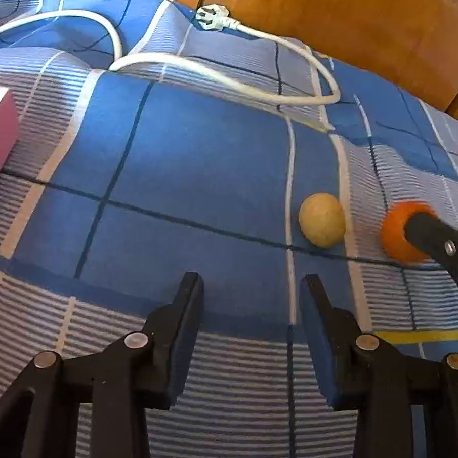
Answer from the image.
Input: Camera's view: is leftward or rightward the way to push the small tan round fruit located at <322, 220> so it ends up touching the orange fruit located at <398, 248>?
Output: Rightward.
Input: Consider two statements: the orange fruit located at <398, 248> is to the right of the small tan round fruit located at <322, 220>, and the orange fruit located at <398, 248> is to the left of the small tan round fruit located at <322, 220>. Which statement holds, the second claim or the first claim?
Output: The first claim.
